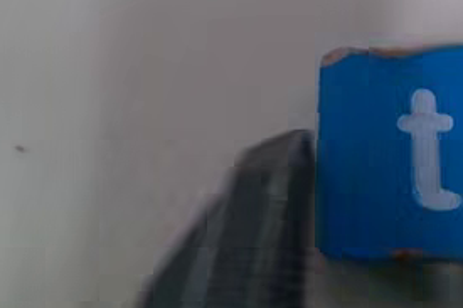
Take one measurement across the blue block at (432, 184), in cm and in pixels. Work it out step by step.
Real size ≈ 3.1 cm
Endpoints: (427, 51), (436, 257)
Size in the image = √((436 − 427)² + (257 − 51)²) = 206 px
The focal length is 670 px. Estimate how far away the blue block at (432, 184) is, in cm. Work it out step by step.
Depth = focal length × real size / size in the image = 670 × 3.1 / 206 = 10.1 cm
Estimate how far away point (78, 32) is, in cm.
11.3
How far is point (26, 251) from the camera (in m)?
0.10
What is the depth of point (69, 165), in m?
0.11
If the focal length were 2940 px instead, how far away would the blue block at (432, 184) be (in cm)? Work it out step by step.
Depth = focal length × real size / size in the image = 2940 × 3.1 / 206 = 44.2 cm
